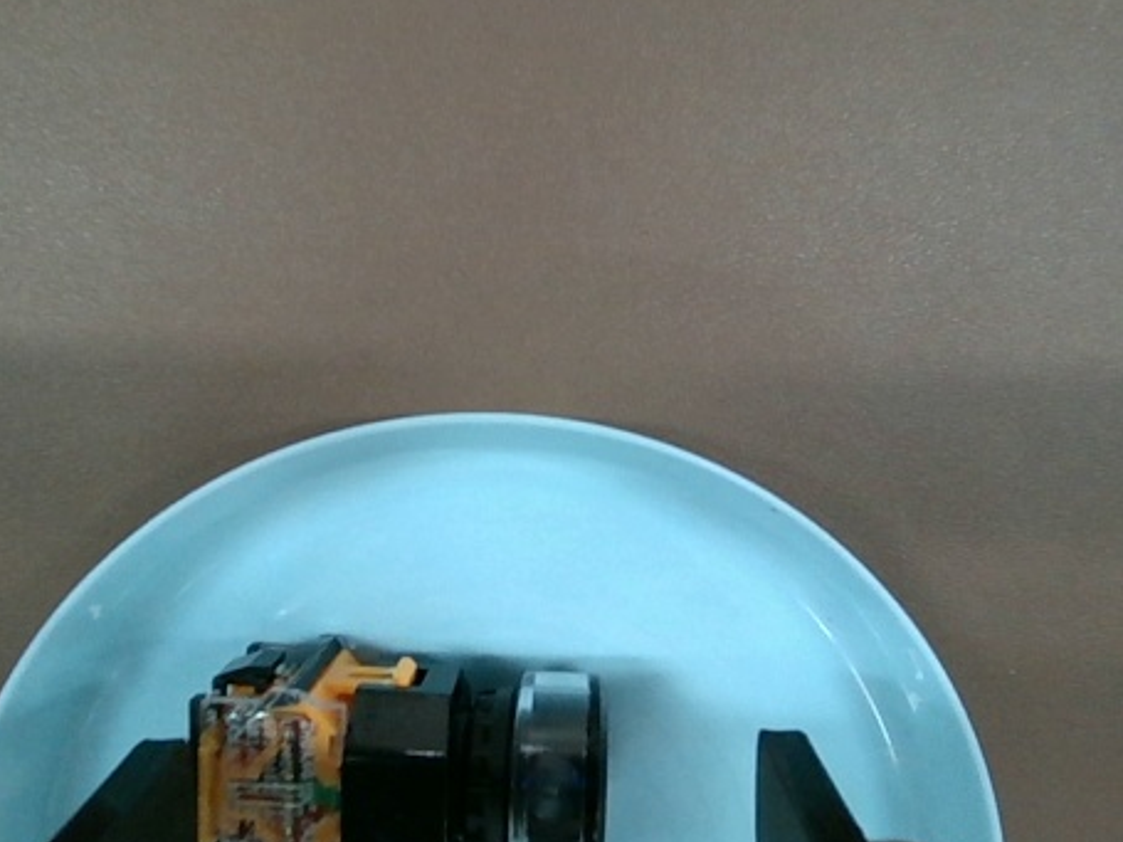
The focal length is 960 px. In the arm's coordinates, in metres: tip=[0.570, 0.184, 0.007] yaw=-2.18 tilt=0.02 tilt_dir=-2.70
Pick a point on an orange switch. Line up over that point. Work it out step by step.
Orange switch: at (388, 779)
Going straight down, the gripper lands at: (480, 755)
Offset right in the picture ~ -0.013 m
Offset up in the picture ~ 0.005 m, after correcting for the viewing angle (in raw pixels, the point is below the landing spot)
Picture right, in the arm's axes = (cos(yaw), sin(yaw)) = (cos(-2.18), sin(-2.18)) = (-0.572, -0.820)
Picture up, in the arm's axes = (-sin(yaw), cos(yaw)) = (0.820, -0.572)
Move = offset right * picture right + offset up * picture up = -0.013 * (-0.572, -0.820) + 0.005 * (0.820, -0.572) = (0.012, 0.008) m
New position = tip + move = (0.570, 0.184) + (0.012, 0.008) = (0.582, 0.192) m
Distance to move = sqrt(0.012**2 + 0.008**2) = 0.014 m
Lined up already (within 0.02 m)? 0.014 < 0.02, so yes
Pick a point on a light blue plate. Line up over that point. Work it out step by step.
Light blue plate: at (482, 507)
Going straight down, the gripper lands at: (480, 755)
Offset right in the picture ~ 0.001 m
Offset up in the picture ~ 0.041 m
Picture right, in the arm's axes = (cos(yaw), sin(yaw)) = (cos(-2.18), sin(-2.18)) = (-0.572, -0.820)
Picture up, in the arm's axes = (-sin(yaw), cos(yaw)) = (0.820, -0.572)
Move = offset right * picture right + offset up * picture up = 0.001 * (-0.572, -0.820) + 0.041 * (0.820, -0.572) = (0.033, -0.024) m
New position = tip + move = (0.570, 0.184) + (0.033, -0.024) = (0.603, 0.160) m
Distance to move = sqrt(0.033**2 + (-0.024)**2) = 0.041 m
Lined up already (within 0.02 m)? 0.041 >= 0.02, so no
